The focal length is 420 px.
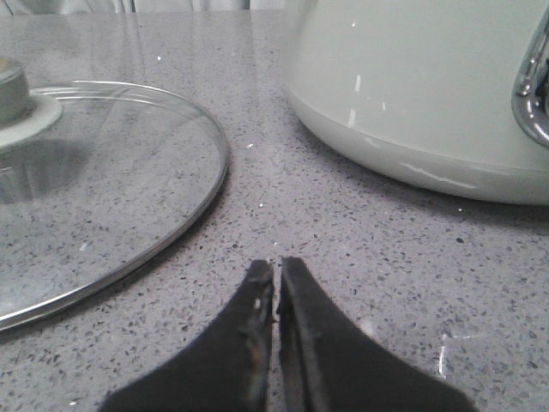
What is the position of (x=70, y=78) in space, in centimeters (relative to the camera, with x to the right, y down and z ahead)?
(-18.3, -9.9, 38.2)

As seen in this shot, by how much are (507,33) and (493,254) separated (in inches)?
3.70

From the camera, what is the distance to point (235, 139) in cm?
28.5

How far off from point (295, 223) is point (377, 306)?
60 millimetres

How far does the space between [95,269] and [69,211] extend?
0.049 meters

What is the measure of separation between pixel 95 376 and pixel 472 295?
14.5 cm

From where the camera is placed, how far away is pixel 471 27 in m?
0.164

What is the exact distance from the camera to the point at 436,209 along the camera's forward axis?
0.220 metres

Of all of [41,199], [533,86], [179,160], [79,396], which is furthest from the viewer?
[179,160]

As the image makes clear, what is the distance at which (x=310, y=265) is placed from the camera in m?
0.188

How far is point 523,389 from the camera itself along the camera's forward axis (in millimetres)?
141

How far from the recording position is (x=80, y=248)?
19.6cm

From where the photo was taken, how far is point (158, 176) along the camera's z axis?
9.73 inches

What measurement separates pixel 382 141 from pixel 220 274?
9.8 cm

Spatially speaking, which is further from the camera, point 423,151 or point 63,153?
point 63,153

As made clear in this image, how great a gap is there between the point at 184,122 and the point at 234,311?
0.239 m

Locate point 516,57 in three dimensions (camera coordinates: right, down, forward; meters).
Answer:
(0.091, -0.049, 0.161)

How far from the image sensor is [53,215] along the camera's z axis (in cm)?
21.7

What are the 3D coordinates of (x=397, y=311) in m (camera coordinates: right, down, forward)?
(0.048, 0.048, 0.167)

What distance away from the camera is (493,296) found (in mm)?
173

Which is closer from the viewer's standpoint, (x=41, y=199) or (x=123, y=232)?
(x=123, y=232)

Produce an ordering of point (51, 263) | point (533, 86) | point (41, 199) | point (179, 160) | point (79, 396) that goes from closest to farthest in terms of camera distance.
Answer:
point (79, 396), point (533, 86), point (51, 263), point (41, 199), point (179, 160)

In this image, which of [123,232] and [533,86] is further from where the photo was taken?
[123,232]
